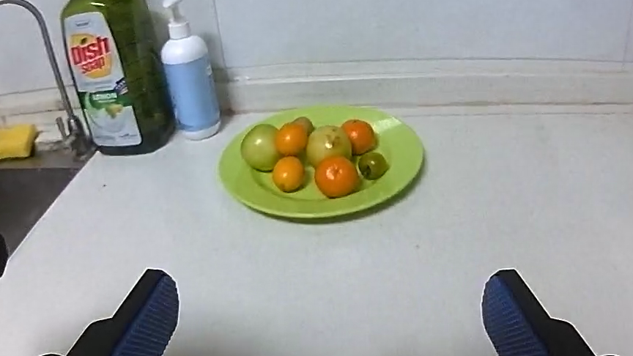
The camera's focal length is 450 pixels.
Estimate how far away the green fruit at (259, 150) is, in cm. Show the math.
True span ≈ 4.9 cm
Endpoints: (256, 125), (263, 171)
Span in the image = √((263 - 256)² + (171 - 125)²) = 47 px
Depth = focal length × true span / span in the image = 450 × 4.9 / 47 = 46.9 cm
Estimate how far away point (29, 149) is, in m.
0.617
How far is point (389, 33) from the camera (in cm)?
58.2
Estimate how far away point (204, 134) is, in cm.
57.8
